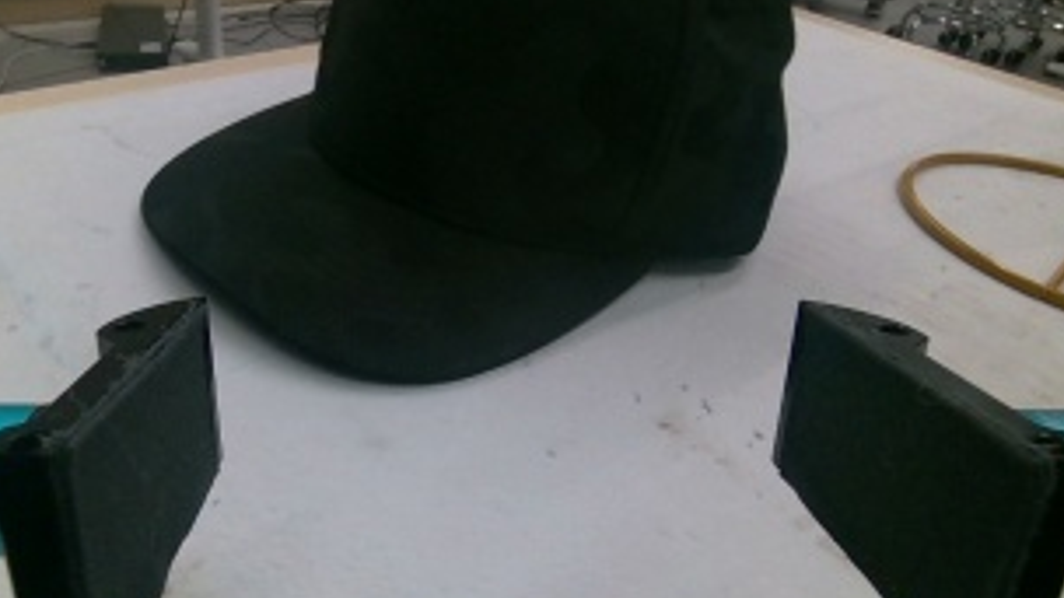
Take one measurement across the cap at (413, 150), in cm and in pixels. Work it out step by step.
True size ≈ 22.5 cm
Edge pixels: (190, 150), (785, 150)
Size in pixels = 785 - 190 = 595 px
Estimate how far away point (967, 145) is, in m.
0.42
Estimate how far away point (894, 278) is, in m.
0.30
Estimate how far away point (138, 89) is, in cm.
37.9
